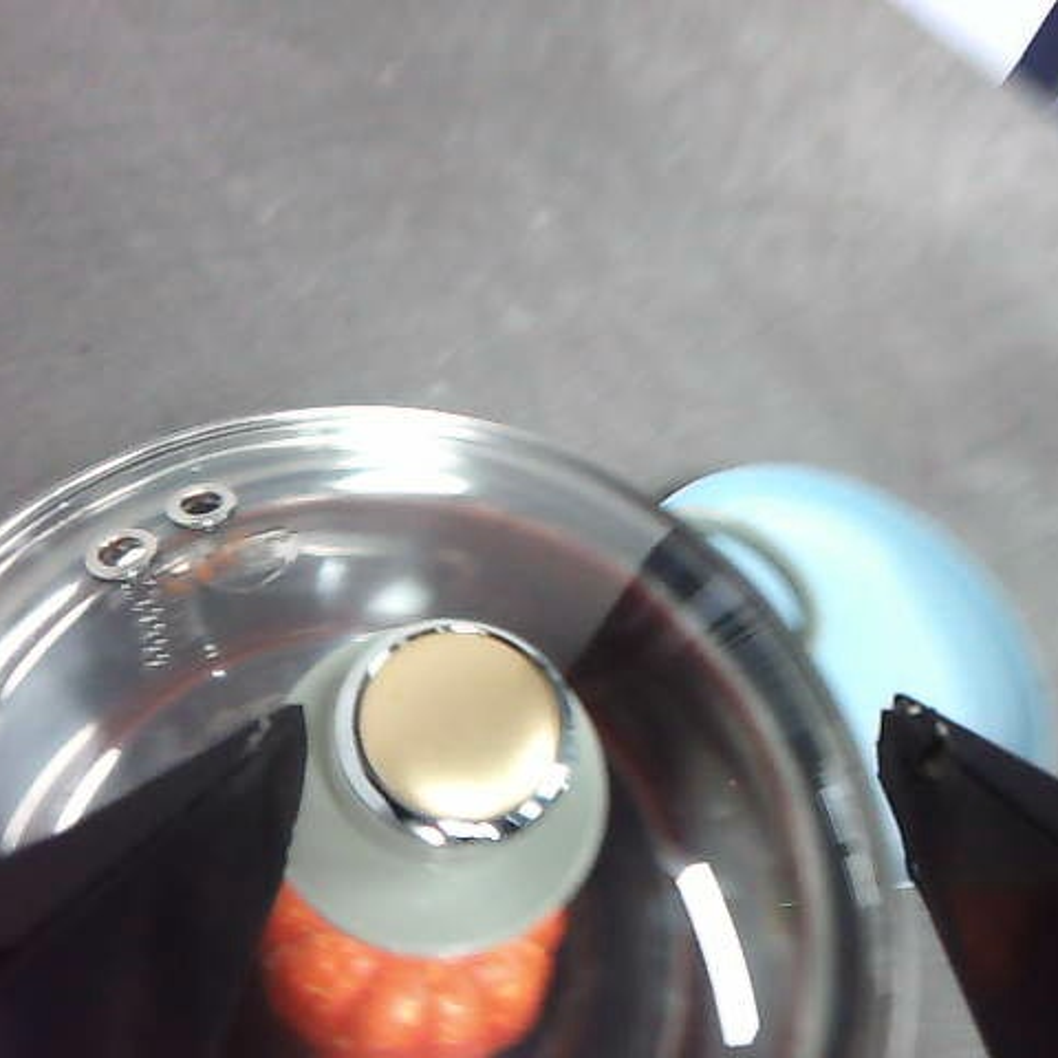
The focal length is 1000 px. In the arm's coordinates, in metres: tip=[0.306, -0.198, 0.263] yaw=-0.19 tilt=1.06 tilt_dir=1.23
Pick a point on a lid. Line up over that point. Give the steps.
Lid: at (640, 827)
Where the gripper would land: (494, 925)
Error right in the picture ≈ 0.054 m
Error up in the picture ≈ 0.056 m
Picture right, in the arm's axes = (cos(yaw), sin(yaw)) = (cos(-0.19), sin(-0.19)) = (0.982, -0.189)
Picture up, in the arm's axes = (-sin(yaw), cos(yaw)) = (0.189, 0.982)
Move = error right × picture right + error up × picture up = 0.054 × (0.982, -0.189) + 0.056 × (0.189, 0.982) = (0.064, 0.045) m
Target = tip + move = (0.306, -0.198) + (0.064, 0.045) = (0.370, -0.153) m
Length of the move = √(0.064² + 0.045²) = 0.078 m
Lined up before moving (within 0.02 m)? 0.078 ≥ 0.02, so no
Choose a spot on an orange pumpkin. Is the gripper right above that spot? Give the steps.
Orange pumpkin: at (355, 1001)
Where the gripper would land: (494, 925)
Error right in the picture ≈ -0.023 m
Error up in the picture ≈ -0.011 m
Picture right, in the arm's axes = (cos(yaw), sin(yaw)) = (cos(-0.19), sin(-0.19)) = (0.982, -0.189)
Picture up, in the arm's axes = (-sin(yaw), cos(yaw)) = (0.189, 0.982)
Move = error right × picture right + error up × picture up = -0.023 × (0.982, -0.189) + (-0.011) × (0.189, 0.982) = (-0.025, -0.006) m
Target = tip + move = (0.306, -0.198) + (-0.025, -0.006) = (0.281, -0.204) m
Length of the move = √((-0.025)² + (-0.006)²) = 0.026 m
Lined up (within 0.02 m)? 0.026 ≥ 0.02, so no
